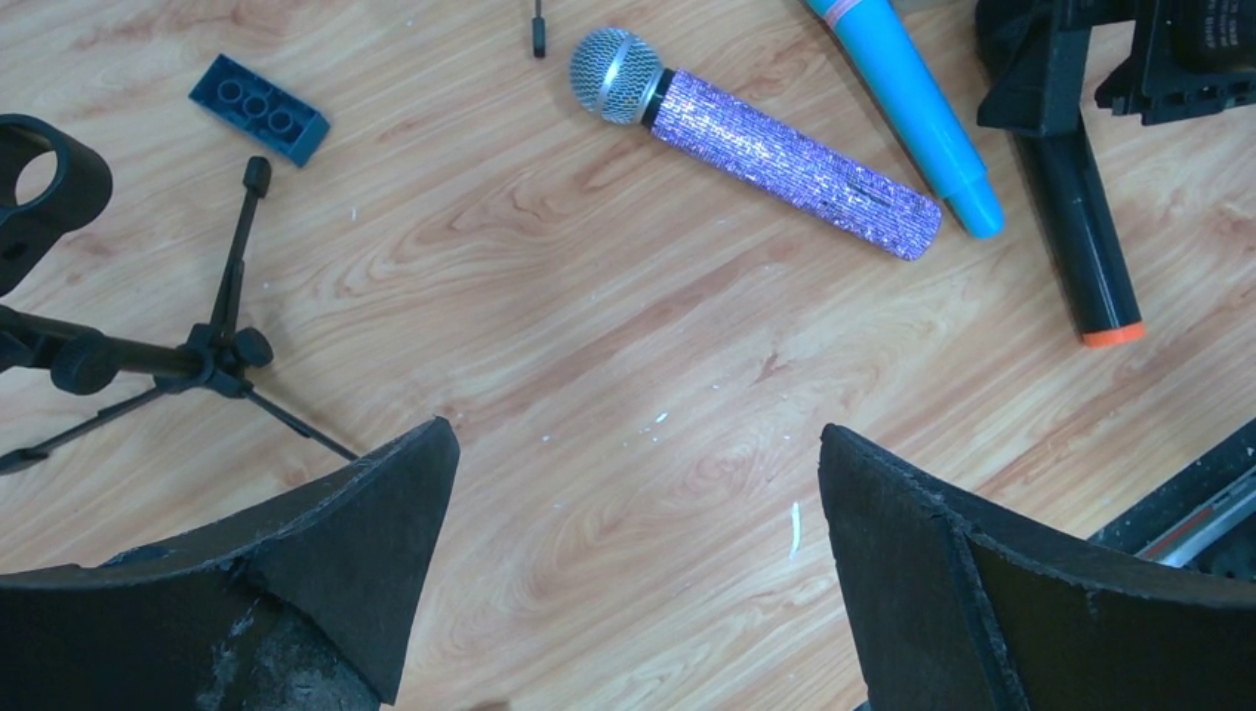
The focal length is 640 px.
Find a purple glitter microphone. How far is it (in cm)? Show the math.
Pixel: (634, 92)
Opposite edges: (573, 54), (935, 234)
Size in the image = √((935 − 573)² + (234 − 54)²) = 404 px
Physical size ≈ 23.7 cm
Distance = focal length × physical size / size in the image = 640 × 23.7 / 404 = 37.5 cm
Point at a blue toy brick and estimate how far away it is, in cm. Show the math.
Pixel: (233, 92)
Opposite edges: (205, 74), (317, 144)
Size in the image = √((317 − 205)² + (144 − 74)²) = 132 px
Physical size ≈ 7.0 cm
Distance = focal length × physical size / size in the image = 640 × 7.0 / 132 = 33.9 cm
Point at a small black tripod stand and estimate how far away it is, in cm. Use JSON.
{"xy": [58, 347], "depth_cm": 21.5}
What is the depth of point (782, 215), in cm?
40.9
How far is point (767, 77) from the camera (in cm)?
41.7
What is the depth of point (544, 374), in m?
0.382
